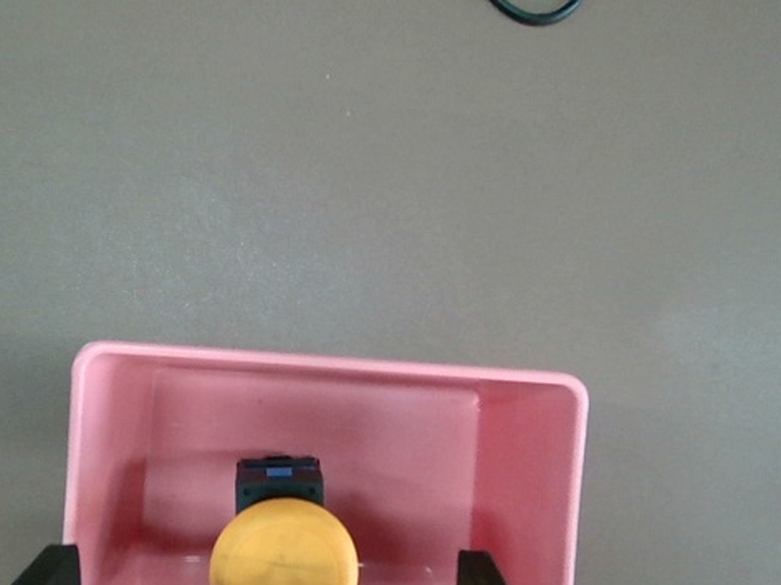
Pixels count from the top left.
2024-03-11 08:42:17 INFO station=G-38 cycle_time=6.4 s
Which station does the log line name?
The log line names station G-38.

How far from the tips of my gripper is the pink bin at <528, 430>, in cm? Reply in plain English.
The separation between the fingertips and the pink bin at <528, 430> measures 9.7 centimetres.

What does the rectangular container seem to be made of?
Smooth plastic

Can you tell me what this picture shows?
A pink bin holding a round yellow object with a black blocky part sits on a plain grey surface, with dark gripper tips at the lower edge and part of a black loop at the top.

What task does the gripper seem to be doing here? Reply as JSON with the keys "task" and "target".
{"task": "picking up or placing an object in a bin", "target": "round yellow object with a black part attached"}

